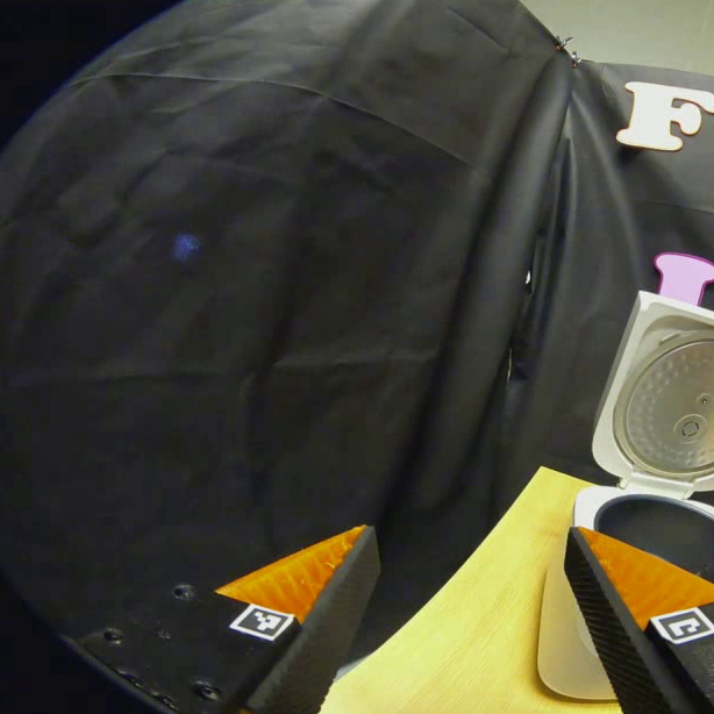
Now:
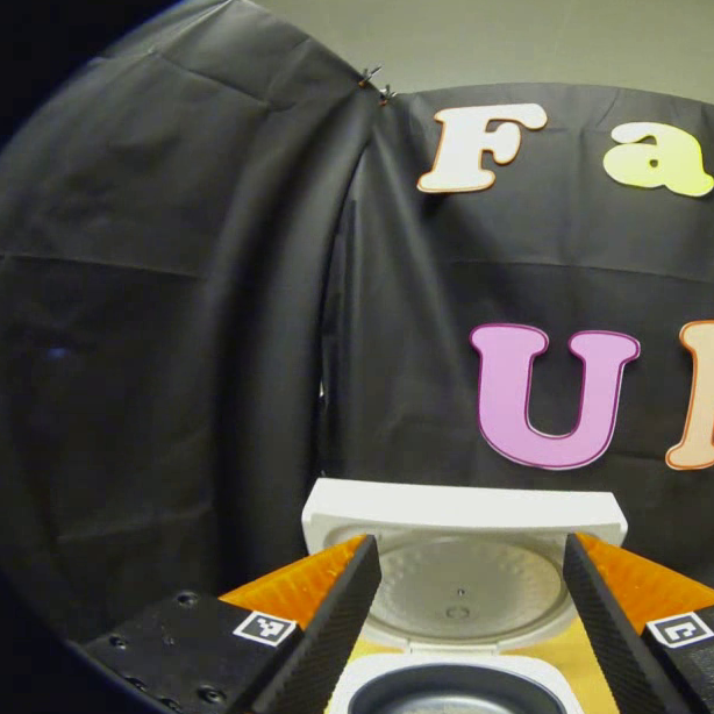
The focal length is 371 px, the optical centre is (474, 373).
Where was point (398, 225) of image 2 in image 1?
[599, 164]
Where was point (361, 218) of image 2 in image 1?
[574, 152]
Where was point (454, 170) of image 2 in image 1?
[647, 131]
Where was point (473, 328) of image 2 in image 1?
[658, 254]
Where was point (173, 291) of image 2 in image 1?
[453, 168]
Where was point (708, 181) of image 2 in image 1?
out of view
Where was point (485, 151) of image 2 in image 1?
[673, 122]
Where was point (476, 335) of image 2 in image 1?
[660, 259]
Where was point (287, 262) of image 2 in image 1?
[522, 173]
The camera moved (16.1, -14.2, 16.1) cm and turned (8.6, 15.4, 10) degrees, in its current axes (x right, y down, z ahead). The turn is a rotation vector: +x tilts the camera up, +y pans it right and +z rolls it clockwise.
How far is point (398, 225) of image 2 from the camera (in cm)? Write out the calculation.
In image 1: (599, 164)
Lens distortion: too large to triangulate
Estimated depth ~ 68.3 cm
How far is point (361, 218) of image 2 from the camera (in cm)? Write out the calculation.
In image 1: (574, 152)
Lens distortion: too large to triangulate
Estimated depth ~ 66.1 cm
